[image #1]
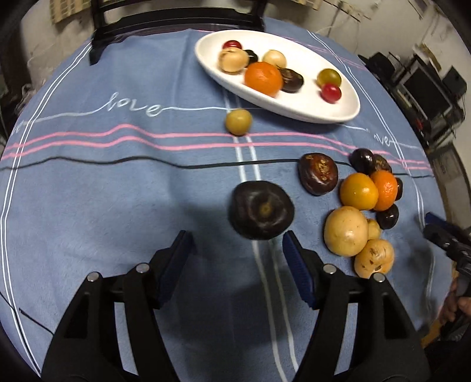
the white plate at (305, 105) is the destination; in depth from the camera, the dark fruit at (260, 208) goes farther
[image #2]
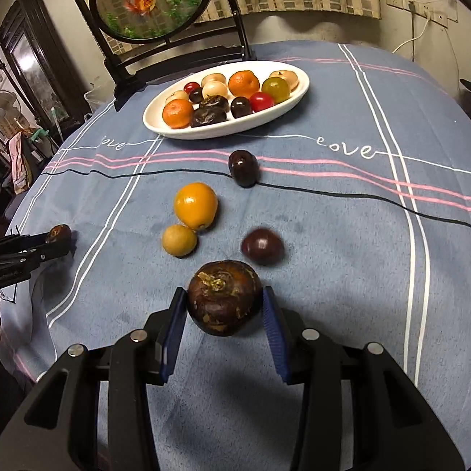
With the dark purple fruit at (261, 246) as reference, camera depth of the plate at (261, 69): farther.
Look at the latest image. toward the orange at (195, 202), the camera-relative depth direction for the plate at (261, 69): closer
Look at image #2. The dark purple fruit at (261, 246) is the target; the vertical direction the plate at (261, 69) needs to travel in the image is down.
